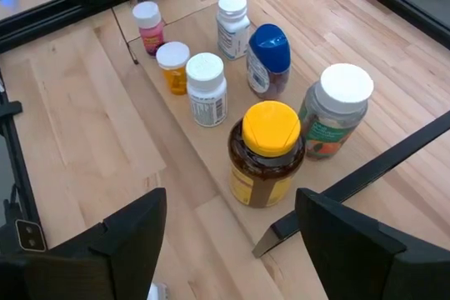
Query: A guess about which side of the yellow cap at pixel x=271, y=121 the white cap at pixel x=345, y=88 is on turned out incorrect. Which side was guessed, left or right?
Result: Left
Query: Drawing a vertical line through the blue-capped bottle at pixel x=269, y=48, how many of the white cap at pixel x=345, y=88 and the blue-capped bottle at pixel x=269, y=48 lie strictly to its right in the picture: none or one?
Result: One
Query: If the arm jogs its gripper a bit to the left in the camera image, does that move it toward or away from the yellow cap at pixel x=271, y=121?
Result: Away from
